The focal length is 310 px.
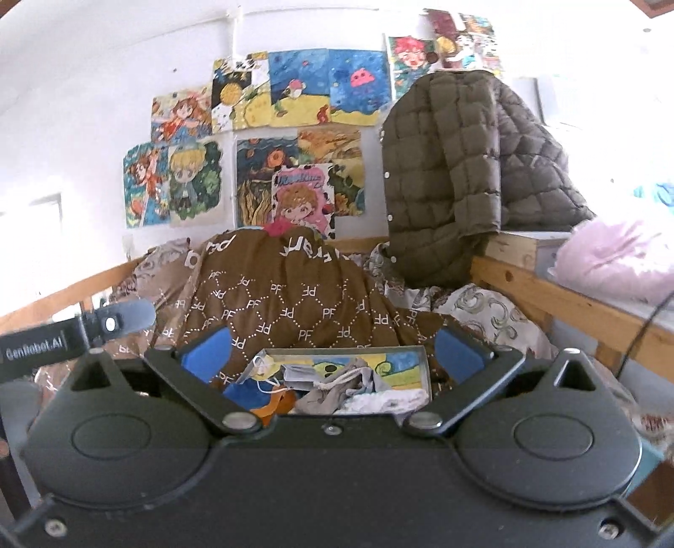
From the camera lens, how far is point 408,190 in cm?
97.5

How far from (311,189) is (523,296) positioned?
97.7cm

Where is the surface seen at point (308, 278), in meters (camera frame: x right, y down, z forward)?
(-0.082, 0.053, 0.890)

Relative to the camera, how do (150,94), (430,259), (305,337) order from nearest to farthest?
(305,337), (430,259), (150,94)

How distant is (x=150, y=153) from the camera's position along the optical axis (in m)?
1.263

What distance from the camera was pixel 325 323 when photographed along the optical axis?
0.791 metres

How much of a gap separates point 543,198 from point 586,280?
480mm

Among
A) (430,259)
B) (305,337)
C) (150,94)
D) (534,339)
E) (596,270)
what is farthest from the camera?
(150,94)

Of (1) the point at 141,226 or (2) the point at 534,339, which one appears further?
(1) the point at 141,226

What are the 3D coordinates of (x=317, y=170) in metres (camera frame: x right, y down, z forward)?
(-0.085, -0.388, 1.322)

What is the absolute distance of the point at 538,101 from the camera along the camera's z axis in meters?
1.336

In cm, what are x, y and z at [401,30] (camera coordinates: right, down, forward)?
(33.2, -117.7, 126.6)

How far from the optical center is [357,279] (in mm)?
895

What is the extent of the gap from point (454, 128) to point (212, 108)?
3.519ft

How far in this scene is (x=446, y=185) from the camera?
893 millimetres

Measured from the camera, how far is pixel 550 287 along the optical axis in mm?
513

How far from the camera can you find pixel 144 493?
0.032 metres

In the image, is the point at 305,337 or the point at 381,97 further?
the point at 381,97

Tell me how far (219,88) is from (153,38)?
0.610 m

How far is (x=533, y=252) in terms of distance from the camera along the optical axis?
2.038ft

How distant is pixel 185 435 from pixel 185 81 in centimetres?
165.3

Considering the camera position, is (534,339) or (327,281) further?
(327,281)

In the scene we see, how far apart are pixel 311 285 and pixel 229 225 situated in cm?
65.4
